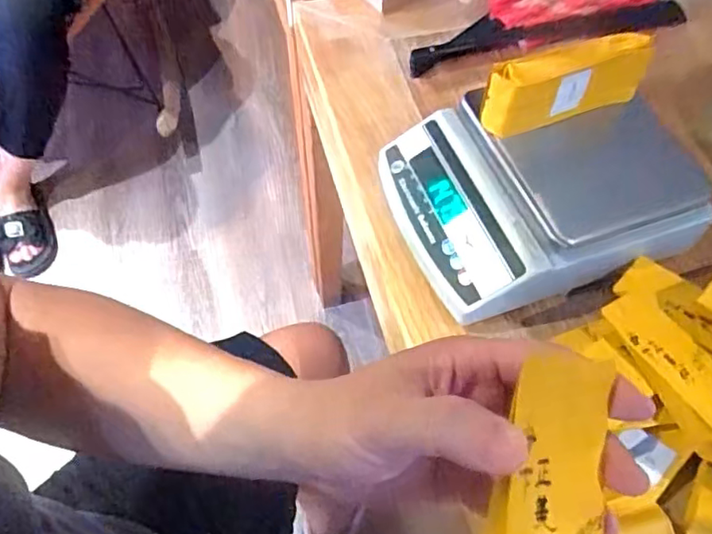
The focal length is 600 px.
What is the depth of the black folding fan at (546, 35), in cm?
66.9
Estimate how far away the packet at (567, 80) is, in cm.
50.0
